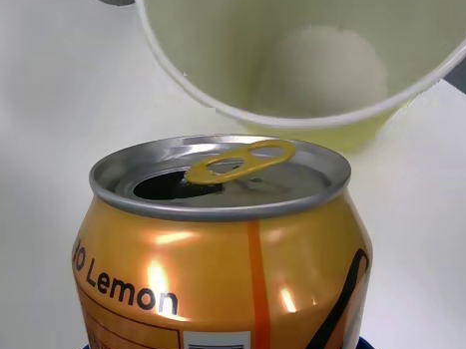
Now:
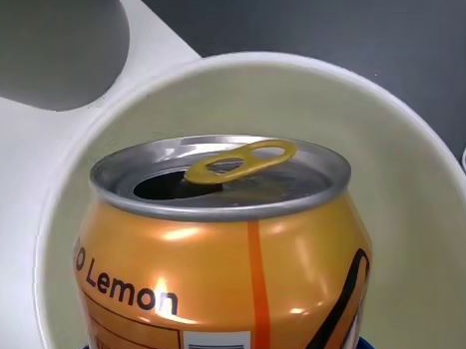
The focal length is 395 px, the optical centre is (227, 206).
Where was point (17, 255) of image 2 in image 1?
[96, 136]
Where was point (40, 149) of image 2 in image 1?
[115, 45]
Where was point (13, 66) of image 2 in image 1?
out of view
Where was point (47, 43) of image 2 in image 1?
out of view
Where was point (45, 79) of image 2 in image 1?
out of view
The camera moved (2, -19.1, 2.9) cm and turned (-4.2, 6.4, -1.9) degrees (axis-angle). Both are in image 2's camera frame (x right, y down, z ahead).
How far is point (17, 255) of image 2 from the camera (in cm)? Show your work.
Same point in image 1: (96, 136)
Lens distortion: small
With the camera's turn undone = (96, 136) rotated by (4.2, -6.4, 1.9) degrees = (45, 96)
Shift in y = 96 - 255 = -159 px
Pixels from centre = 96 - 206 = -110 px
Depth = (focal length × move down - pixels from centre × move ahead) / shift = (395 × (-19.1) - (-110) × 2.9) / (-159) = (-7544.5 - (-319)) / (-159) = -7225.5 / (-159) = 45.4 cm
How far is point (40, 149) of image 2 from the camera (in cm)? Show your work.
Same point in image 1: (115, 45)
Lens distortion: small
With the camera's turn undone = (115, 45) rotated by (4.2, -6.4, 1.9) degrees = (67, -2)
Shift in y = -2 - 149 = -151 px
Pixels from centre = -2 - 206 = -208 px
Depth = (focal length × move down - pixels from centre × move ahead) / shift = (395 × (-19.1) - (-208) × 2.9) / (-151) = (-7544.5 - (-603.2)) / (-151) = -6941.3 / (-151) = 46.0 cm
